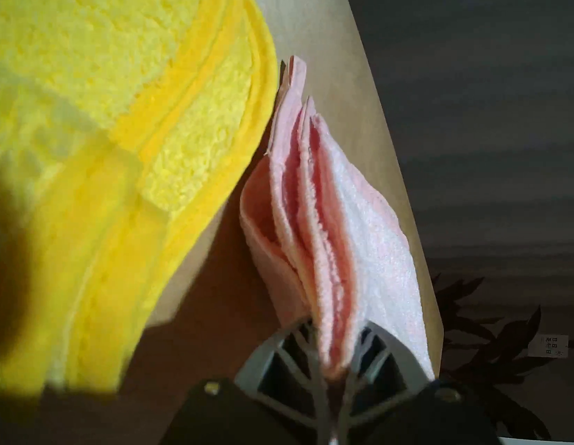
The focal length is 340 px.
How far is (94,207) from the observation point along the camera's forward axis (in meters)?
0.076

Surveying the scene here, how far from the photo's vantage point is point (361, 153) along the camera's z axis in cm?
29.7

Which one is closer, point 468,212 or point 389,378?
point 389,378

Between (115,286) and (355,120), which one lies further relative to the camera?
(355,120)

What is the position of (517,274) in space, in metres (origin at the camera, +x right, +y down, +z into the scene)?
(0.822, 0.190, 1.084)

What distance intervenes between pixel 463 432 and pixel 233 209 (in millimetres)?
123

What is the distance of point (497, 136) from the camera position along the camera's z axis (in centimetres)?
80.6

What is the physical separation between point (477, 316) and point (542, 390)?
0.314m

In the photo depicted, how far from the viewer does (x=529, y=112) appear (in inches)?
28.72

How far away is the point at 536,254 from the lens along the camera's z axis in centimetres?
99.6

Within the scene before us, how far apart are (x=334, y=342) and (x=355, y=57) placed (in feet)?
0.883

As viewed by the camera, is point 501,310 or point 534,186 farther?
point 501,310

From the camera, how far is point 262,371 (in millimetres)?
91

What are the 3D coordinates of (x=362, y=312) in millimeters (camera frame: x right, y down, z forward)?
(25, 30, 111)

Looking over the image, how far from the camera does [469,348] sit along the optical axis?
1.040 metres

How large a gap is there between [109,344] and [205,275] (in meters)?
0.064

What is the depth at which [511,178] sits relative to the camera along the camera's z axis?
863 millimetres

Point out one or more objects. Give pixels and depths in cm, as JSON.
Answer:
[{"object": "folded yellow towel", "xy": [69, 51], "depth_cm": 6.9}]
